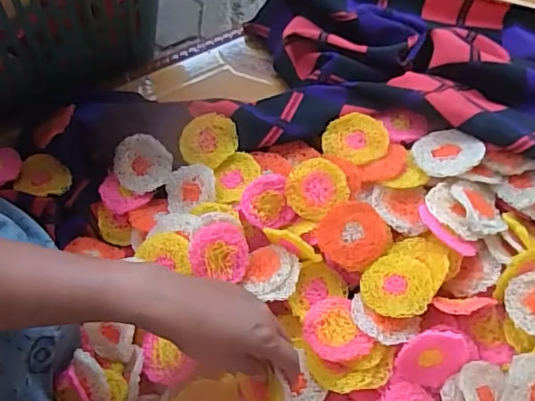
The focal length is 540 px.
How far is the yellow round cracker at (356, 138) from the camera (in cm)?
59.7
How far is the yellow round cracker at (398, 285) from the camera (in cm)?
52.9
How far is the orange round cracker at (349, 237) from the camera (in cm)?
55.4
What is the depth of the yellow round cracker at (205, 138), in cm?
61.9
